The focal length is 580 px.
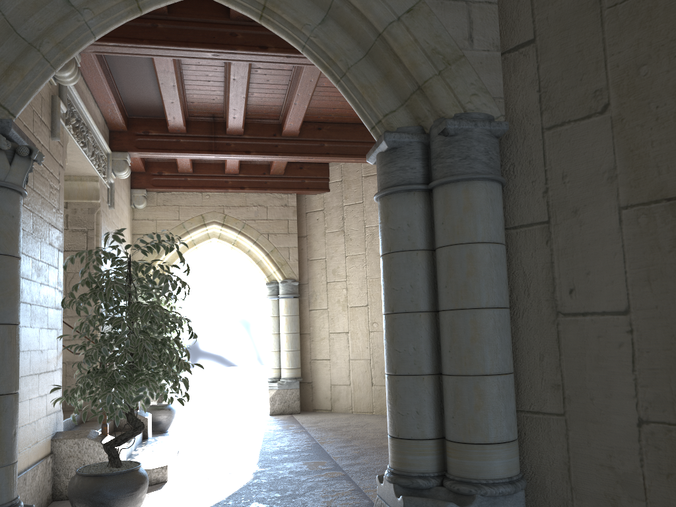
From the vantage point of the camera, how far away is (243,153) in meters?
6.21

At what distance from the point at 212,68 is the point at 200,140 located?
118 cm

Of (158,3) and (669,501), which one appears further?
(158,3)

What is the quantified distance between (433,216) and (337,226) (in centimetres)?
560

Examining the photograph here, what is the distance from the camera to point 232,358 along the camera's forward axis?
9.38 metres

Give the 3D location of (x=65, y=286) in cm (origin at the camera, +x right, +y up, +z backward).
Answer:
(-248, -5, -533)

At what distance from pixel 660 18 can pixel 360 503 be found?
280 cm

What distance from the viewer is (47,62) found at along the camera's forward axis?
6.77ft

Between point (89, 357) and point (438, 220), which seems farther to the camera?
point (89, 357)

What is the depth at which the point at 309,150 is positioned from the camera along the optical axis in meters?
6.37

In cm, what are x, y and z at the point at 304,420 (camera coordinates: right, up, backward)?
(-40, -167, -697)

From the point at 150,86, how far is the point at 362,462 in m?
3.79

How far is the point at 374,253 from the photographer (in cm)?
746

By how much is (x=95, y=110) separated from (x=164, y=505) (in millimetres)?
3586

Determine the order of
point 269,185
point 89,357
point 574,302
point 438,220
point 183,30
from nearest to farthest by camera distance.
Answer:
point 574,302
point 438,220
point 89,357
point 183,30
point 269,185

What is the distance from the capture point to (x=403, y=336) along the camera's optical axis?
218cm

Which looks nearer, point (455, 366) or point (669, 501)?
point (669, 501)

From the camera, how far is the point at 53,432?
3821 millimetres

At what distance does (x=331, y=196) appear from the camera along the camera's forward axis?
788cm

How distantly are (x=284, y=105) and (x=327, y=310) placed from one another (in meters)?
2.91

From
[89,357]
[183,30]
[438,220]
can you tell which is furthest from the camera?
[183,30]

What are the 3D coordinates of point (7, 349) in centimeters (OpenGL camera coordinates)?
(-110, -23, -195)

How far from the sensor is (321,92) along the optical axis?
223 inches
